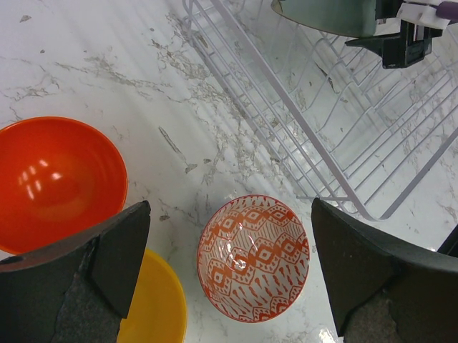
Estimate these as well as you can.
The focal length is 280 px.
**Sideways move to line up with the orange-yellow bowl @ <154, 304>, please. Answer in cm. Round it.**
7 cm to the left

**The red-patterned bowl @ <252, 258>: left or right of the hand?**
right

**Find: distance between gripper tips and the red-orange bowl @ <58, 182>. Answer in cm. Round it.**
19 cm

